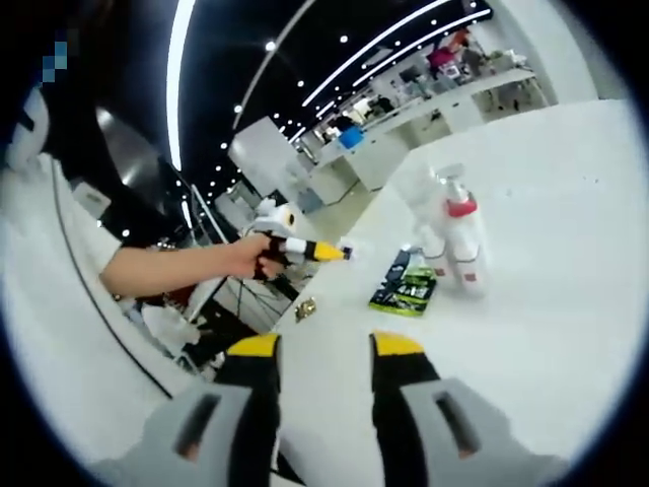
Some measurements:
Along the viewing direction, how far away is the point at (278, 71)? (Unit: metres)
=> The camera is 2.926 m from the point at (278, 71).
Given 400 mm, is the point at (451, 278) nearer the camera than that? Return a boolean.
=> true
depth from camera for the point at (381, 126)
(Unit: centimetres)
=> 295.7 cm, roughly.
